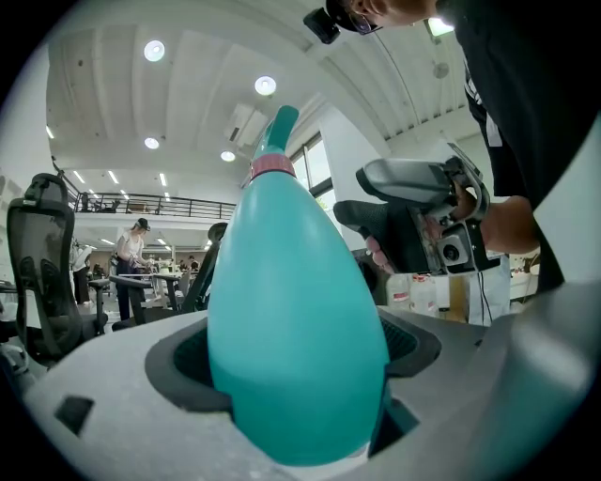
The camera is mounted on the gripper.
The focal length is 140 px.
depth from camera for the spot at (263, 126)
I need it in m.
Answer: It's roughly 3.98 m from the lens.
Camera-to-spot at (328, 124) range? I need it in m.
Answer: Roughly 3.15 m.
Give me the range from the camera to the spot at (231, 129). I need it in m.
Answer: It's about 3.78 m away.
I want to know how far the spot at (341, 149) is from the camera. I need it in m.
Answer: The spot at (341, 149) sits about 2.91 m away.
